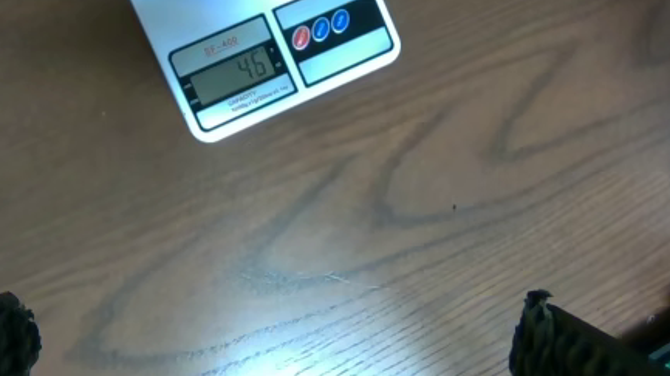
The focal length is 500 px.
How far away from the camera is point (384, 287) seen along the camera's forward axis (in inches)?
13.63

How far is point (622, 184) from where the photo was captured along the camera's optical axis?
0.39 m

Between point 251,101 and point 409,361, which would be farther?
point 409,361

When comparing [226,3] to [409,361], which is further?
[409,361]

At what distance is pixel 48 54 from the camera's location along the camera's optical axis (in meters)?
0.30

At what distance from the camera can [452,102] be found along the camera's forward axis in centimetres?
36.2

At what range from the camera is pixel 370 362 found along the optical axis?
0.34 metres

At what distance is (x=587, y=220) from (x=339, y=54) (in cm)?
21.3

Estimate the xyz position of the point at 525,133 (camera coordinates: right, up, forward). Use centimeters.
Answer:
(13.4, 3.9, 37.3)

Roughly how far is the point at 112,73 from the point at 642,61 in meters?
0.39

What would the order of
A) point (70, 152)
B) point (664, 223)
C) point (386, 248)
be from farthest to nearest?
1. point (664, 223)
2. point (386, 248)
3. point (70, 152)

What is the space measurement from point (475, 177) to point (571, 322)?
0.28 m

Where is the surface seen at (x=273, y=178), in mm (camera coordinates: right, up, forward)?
(-42, 6, 333)

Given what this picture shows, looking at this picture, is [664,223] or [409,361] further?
[664,223]

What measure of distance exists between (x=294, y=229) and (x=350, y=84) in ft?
0.35

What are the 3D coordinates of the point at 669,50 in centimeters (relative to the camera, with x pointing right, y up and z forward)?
(25.1, 10.5, 40.0)

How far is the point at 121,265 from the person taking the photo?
1.018 feet

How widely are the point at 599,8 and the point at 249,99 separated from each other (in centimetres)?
27.4

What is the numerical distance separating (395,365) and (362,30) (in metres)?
0.22

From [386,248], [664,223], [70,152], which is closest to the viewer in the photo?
[70,152]

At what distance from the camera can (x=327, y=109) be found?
0.34 meters

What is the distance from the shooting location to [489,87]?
36.8cm

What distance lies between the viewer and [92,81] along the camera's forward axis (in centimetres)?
31.0
